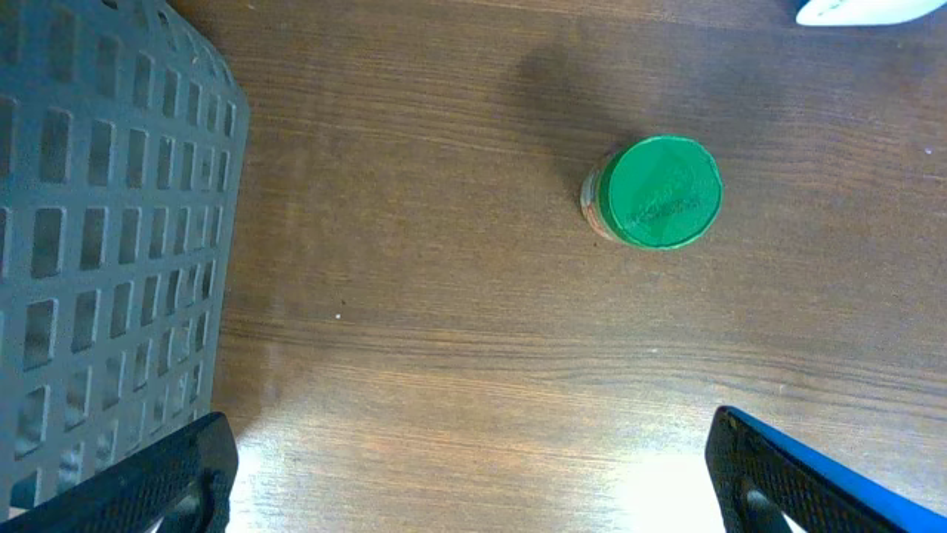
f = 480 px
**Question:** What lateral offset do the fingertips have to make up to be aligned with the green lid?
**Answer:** right 108 millimeters

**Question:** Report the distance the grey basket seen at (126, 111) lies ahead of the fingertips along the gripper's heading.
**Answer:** 153 millimeters

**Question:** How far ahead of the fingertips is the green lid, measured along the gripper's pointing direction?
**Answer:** 199 millimeters

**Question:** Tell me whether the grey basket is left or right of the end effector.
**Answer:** left

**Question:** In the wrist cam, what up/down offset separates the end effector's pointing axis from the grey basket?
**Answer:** up 41 millimeters

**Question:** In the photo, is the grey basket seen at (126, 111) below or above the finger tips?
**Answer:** above

